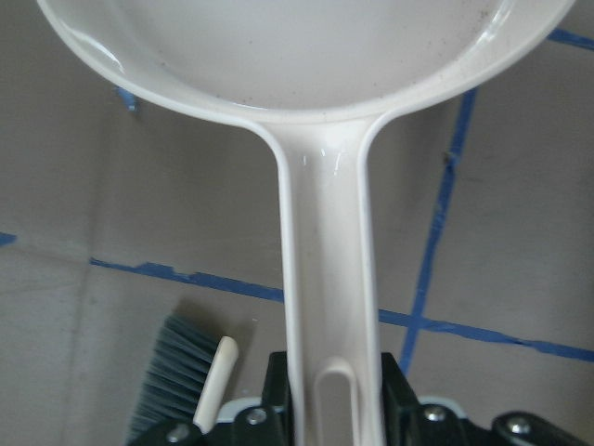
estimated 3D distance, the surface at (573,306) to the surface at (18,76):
42.1 centimeters.
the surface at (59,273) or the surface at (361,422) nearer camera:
The surface at (361,422).
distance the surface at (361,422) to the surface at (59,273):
24.4 centimeters.
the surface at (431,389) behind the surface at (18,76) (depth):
4.5 centimeters.
